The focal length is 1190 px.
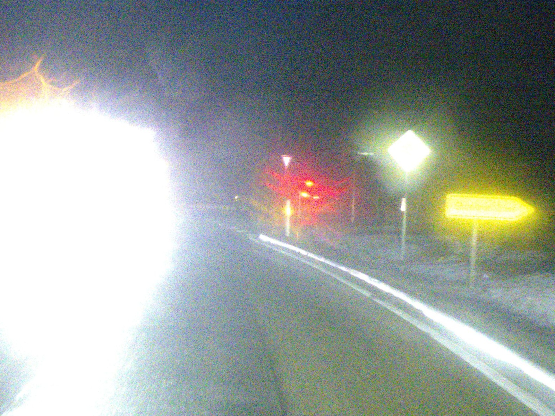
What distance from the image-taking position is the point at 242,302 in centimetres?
1637

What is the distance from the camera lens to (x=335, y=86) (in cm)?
2344

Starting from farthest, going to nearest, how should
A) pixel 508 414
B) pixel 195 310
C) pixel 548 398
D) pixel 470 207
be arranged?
pixel 470 207 → pixel 195 310 → pixel 548 398 → pixel 508 414

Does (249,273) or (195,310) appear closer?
(195,310)

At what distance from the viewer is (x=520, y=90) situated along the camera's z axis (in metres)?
24.0

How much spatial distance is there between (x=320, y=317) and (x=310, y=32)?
10120mm

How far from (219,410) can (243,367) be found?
1993 millimetres

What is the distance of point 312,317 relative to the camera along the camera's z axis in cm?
1396

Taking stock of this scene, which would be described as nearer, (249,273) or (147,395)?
(147,395)

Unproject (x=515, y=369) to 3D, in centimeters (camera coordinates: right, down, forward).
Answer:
(200, 135, 1000)

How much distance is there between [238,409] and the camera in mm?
8199

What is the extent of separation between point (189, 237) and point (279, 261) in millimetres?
53589

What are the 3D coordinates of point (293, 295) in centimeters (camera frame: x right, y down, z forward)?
(24, 125, 1715)

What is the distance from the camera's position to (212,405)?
8.42 m

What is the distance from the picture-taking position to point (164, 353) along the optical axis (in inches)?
432

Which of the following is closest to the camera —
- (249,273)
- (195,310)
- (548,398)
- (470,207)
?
(548,398)

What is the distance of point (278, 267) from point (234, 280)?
13.0ft

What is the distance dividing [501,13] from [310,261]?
6219mm

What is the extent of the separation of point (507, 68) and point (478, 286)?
5.22 meters

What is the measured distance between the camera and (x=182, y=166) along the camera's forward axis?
7726cm

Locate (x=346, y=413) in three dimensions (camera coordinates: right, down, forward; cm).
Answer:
(47, 139, 814)

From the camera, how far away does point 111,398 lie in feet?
28.5

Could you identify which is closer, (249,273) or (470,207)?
(470,207)
